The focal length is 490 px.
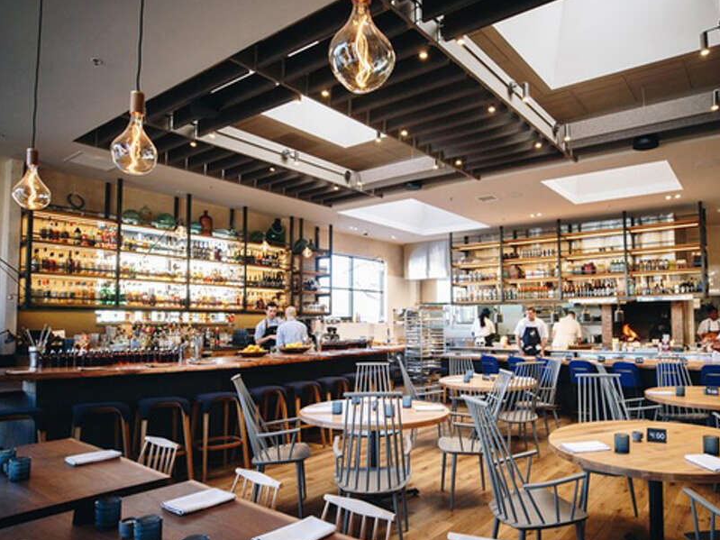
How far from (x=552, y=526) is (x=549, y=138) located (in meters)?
4.65

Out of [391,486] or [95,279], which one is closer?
[391,486]

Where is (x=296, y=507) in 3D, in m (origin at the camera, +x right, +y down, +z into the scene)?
(-0.51, 1.97, 4.05)

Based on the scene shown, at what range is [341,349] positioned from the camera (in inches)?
319

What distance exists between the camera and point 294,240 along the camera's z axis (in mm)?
10548

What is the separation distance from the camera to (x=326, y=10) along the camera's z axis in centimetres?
398

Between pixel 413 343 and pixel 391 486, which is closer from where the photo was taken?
pixel 391 486

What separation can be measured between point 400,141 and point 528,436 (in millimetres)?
4125

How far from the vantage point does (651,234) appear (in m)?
9.03

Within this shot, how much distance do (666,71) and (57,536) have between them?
20.4 feet

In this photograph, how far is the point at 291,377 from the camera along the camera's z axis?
6501 millimetres

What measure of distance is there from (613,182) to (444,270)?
541 cm

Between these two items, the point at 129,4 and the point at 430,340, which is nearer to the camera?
the point at 129,4

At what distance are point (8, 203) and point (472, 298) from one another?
8499mm

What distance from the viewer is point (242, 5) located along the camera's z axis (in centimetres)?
368

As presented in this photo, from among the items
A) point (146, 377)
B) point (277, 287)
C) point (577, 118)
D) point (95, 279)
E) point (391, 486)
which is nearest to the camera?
point (391, 486)

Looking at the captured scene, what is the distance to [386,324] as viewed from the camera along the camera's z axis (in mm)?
13242

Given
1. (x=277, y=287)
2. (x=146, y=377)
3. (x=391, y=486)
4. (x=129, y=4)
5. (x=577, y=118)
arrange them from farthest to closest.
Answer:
(x=277, y=287), (x=577, y=118), (x=146, y=377), (x=129, y=4), (x=391, y=486)

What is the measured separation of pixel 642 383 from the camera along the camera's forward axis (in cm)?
646

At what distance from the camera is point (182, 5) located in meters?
3.70

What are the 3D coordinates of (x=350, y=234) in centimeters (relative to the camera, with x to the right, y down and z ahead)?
(-20, -86, 1266)

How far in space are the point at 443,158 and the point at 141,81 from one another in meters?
3.58

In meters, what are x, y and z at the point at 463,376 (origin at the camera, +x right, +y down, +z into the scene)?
(1.28, 1.31, 5.87)
